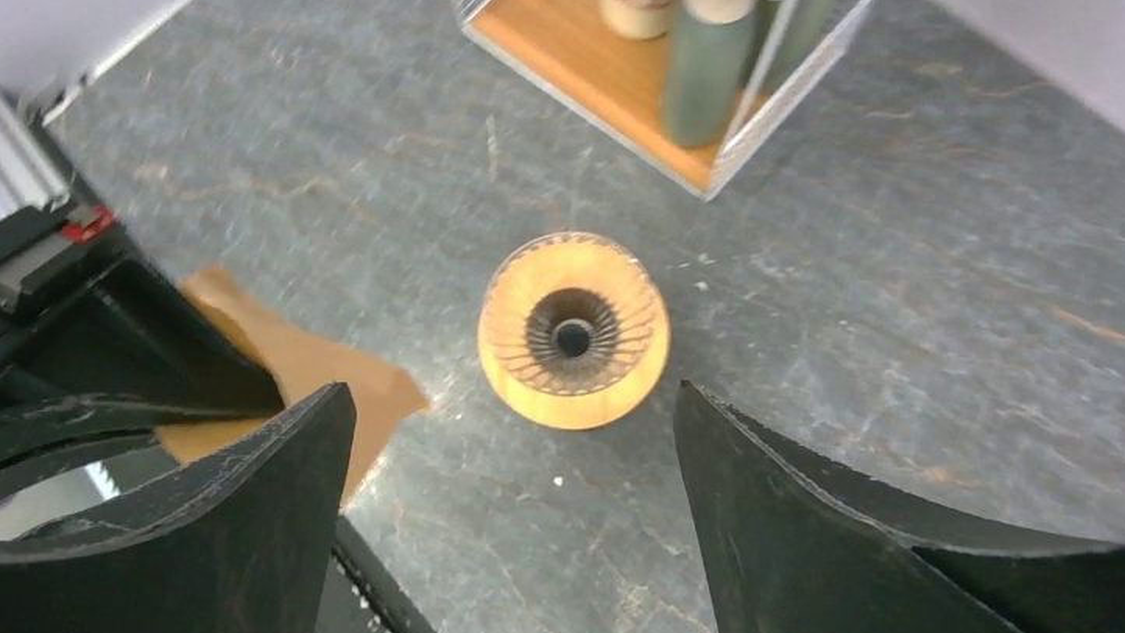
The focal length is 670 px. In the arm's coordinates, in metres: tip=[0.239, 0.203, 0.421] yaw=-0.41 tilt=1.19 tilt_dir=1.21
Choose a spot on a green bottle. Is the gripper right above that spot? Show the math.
Green bottle: pixel (714, 22)
Spot straight below the gripper: (575, 492)
Error right in the picture ≈ 0.113 m
Error up in the picture ≈ 0.305 m
Picture right, in the arm's axes = (cos(yaw), sin(yaw)) = (cos(-0.41), sin(-0.41)) = (0.917, -0.399)
Picture up, in the arm's axes = (-sin(yaw), cos(yaw)) = (0.399, 0.917)
Move = error right × picture right + error up × picture up = 0.113 × (0.917, -0.399) + 0.305 × (0.399, 0.917) = (0.225, 0.235) m
Target = tip + move = (0.239, 0.203) + (0.225, 0.235) = (0.464, 0.438) m
Distance to move = √(0.225² + 0.235²) = 0.325 m
Lined up (within 0.02 m)? 0.325 ≥ 0.02, so no
